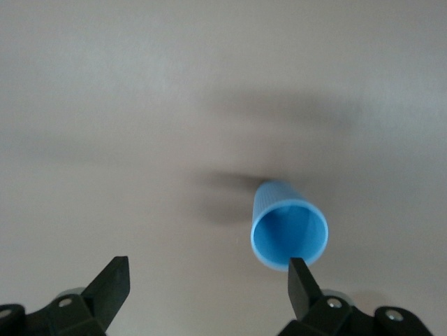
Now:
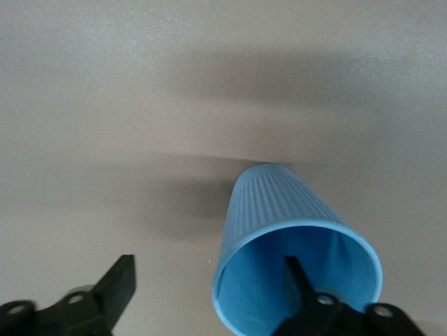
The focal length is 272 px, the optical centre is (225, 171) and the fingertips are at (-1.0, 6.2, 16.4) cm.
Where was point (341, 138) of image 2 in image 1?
[318, 159]
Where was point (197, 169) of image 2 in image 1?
[230, 178]
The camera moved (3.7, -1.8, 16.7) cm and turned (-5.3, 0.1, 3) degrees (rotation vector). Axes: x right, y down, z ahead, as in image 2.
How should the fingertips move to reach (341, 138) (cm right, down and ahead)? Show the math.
Match in image 1: (318, 159)
Lens distortion: small
Corrected for the turn = (318, 159) rotated by (5.3, -0.1, -3) degrees = (317, 129)
Parallax in x = 317 - 341 = -24 px
Pixels from centre = 317 - 225 = 92 px
Depth = (focal length · move right - pixels from centre · move ahead) / parallax = (272 · 3.7 - 92 · 16.7) / (-24) = (1006.4 - 1536.4) / (-24) = -530 / (-24) = 22.1 cm
Right of the camera = (x - centre x) · depth / focal length = (341 - 225) · 22.1 / 272 = 9.4 cm
Down from the camera = (y - centre y) · depth / focal length = (138 - 171) · 22.1 / 272 = -2.7 cm
Offset = (right, down, depth) - fingertips = (9.4, -2.7, 22.1) - (-1.0, 6.2, 16.4) = (10.4, -8.9, 5.7) cm
Would the fingertips close on that exact spot? no
